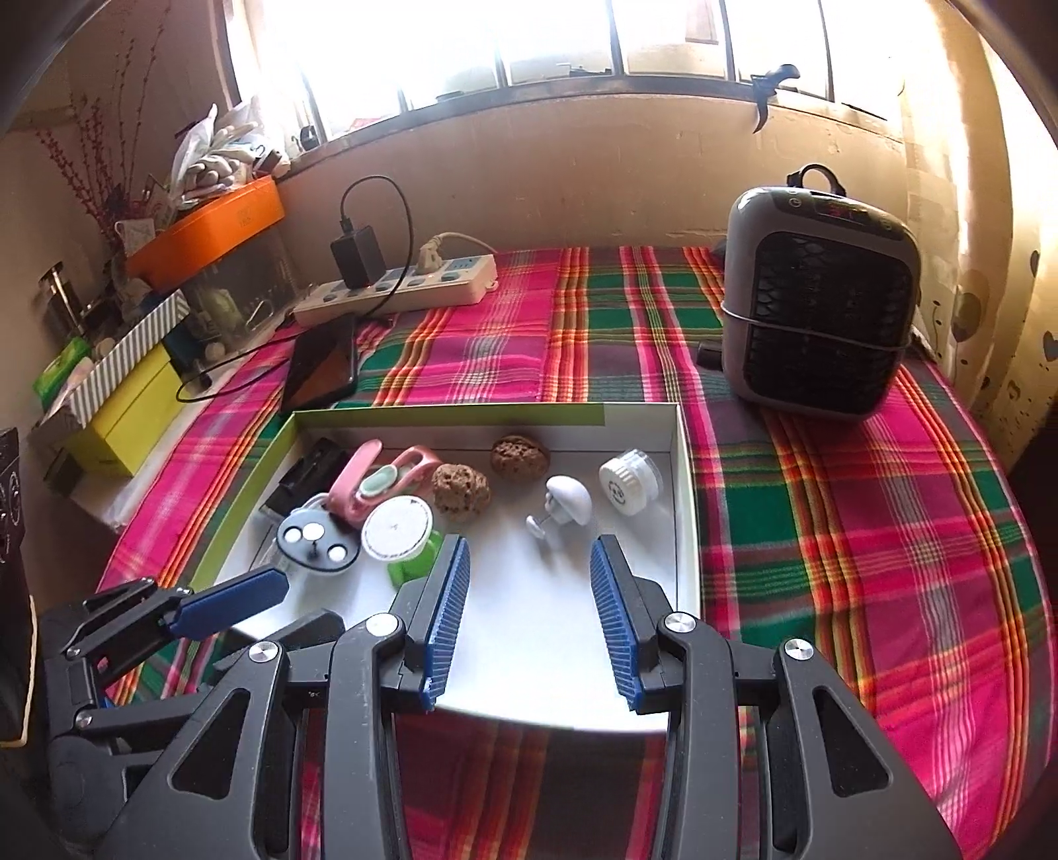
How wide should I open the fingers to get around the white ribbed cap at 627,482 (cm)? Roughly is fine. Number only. 3
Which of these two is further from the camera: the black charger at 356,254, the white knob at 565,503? black charger
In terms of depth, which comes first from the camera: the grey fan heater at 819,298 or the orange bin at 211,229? grey fan heater
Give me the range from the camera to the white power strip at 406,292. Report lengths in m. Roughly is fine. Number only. 0.38
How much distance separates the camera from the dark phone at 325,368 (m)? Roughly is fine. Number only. 0.33
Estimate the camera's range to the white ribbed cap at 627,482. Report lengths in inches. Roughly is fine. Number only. 7
